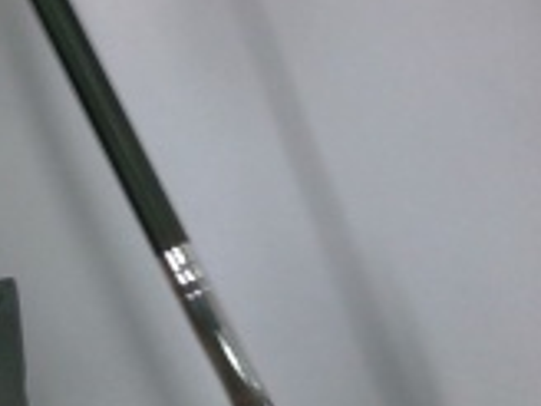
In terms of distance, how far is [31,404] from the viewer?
0.497 feet

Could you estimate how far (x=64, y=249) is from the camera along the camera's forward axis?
0.161m

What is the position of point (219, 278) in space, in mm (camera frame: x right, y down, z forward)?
(-12, 17, 159)

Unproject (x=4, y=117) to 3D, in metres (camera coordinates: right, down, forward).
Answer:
(-0.063, -0.020, 0.171)

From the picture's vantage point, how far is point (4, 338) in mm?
89

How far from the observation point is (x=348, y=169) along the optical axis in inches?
6.52

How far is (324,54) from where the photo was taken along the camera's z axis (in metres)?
0.174

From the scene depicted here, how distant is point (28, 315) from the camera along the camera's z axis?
15.7cm

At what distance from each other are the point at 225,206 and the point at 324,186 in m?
0.023

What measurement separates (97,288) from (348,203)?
60 mm

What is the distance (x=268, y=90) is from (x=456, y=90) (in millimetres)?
43

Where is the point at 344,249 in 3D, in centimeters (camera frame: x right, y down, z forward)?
(1.6, 1.1, 16.1)

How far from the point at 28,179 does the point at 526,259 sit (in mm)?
114

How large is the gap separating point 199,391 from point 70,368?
2.9cm

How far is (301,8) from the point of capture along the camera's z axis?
177 millimetres

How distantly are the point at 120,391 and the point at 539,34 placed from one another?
0.126 meters

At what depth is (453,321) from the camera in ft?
0.511

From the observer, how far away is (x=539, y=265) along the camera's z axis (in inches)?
6.25
